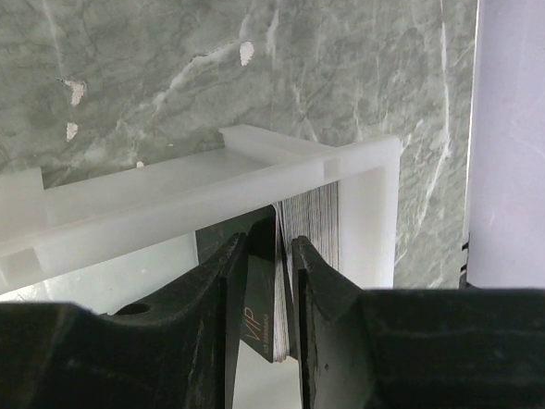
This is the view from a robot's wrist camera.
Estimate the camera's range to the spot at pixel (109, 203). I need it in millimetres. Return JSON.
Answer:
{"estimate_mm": 129}
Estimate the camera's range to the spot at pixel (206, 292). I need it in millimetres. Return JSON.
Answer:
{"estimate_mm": 89}
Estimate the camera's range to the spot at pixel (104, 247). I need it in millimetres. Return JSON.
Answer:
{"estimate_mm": 89}
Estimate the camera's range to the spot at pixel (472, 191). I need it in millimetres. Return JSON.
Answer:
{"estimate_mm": 382}
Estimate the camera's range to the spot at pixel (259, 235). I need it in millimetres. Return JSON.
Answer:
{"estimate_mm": 139}
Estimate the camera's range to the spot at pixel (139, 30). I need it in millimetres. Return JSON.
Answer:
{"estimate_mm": 149}
